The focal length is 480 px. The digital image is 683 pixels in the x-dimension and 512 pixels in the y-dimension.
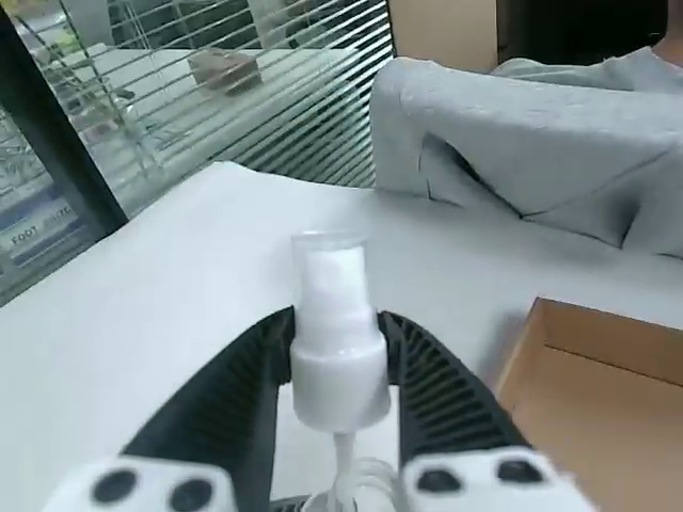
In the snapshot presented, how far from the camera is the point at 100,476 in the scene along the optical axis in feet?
0.232

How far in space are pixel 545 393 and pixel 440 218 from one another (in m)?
0.223

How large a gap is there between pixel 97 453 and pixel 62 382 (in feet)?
0.321

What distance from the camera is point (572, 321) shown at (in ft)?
1.102

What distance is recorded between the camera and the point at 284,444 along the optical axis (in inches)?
13.33

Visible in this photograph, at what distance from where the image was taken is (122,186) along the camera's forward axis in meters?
0.663

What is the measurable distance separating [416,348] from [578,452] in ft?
0.814

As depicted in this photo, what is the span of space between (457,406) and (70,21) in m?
0.684

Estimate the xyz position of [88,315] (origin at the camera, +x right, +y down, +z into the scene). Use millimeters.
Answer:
(-266, 60, 489)

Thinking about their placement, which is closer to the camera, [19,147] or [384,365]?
[384,365]

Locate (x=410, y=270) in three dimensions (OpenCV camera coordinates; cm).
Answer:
(5.6, 1.3, 45.3)

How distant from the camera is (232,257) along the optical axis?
0.521m

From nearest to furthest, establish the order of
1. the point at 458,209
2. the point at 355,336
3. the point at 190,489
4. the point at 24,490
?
the point at 190,489 → the point at 355,336 → the point at 24,490 → the point at 458,209

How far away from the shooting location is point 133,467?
7.3 cm

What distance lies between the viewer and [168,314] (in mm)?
467

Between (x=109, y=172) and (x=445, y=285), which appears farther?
(x=109, y=172)

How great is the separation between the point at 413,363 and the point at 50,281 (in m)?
0.569

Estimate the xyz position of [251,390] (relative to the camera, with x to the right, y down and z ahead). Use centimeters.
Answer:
(-2.0, 2.8, 9.9)

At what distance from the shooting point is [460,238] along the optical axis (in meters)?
0.476

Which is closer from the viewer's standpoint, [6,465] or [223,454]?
[223,454]

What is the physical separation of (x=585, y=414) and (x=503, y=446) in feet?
0.900

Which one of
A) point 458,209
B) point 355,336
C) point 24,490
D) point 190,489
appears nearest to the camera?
point 190,489

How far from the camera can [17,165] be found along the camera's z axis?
56.2cm
